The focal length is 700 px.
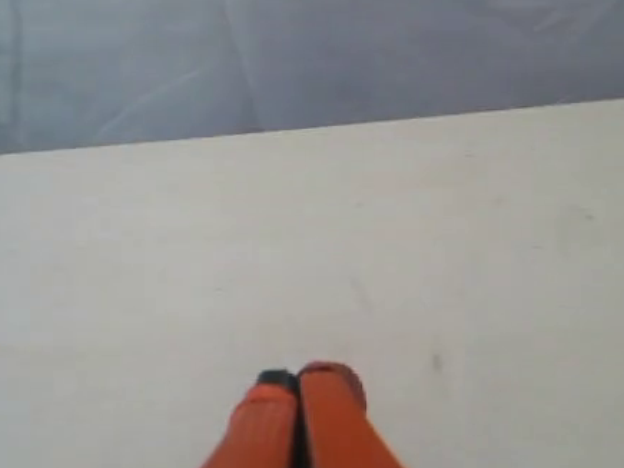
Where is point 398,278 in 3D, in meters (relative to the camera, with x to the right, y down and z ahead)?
(0.049, 0.025, 0.397)

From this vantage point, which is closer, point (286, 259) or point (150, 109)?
point (286, 259)

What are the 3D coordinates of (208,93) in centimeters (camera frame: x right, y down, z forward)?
(-9.4, -12.7, 63.9)

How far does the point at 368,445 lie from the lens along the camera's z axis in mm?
91

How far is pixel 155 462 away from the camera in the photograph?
0.35m

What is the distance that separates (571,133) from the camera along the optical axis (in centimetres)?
44.9

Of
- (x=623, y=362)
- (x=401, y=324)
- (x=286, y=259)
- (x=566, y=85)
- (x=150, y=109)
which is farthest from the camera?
(x=150, y=109)

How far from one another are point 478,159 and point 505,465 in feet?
0.66

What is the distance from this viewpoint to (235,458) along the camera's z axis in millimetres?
87

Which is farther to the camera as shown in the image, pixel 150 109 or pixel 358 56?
pixel 150 109

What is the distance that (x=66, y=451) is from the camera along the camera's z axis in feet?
1.18

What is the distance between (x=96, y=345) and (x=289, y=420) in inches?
12.99

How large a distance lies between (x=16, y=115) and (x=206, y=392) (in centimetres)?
44.3

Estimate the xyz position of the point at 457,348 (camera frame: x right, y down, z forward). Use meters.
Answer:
(0.074, 0.058, 0.361)

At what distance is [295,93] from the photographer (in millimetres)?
627

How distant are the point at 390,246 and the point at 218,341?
113 millimetres

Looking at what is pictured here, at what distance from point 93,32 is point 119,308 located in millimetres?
298

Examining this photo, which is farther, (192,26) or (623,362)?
(192,26)

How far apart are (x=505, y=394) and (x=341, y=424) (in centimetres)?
26.5

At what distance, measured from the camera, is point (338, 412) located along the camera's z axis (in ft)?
0.33

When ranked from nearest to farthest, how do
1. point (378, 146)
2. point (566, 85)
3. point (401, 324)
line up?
point (401, 324) → point (378, 146) → point (566, 85)

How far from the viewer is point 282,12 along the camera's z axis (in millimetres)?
569

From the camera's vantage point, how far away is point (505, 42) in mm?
566
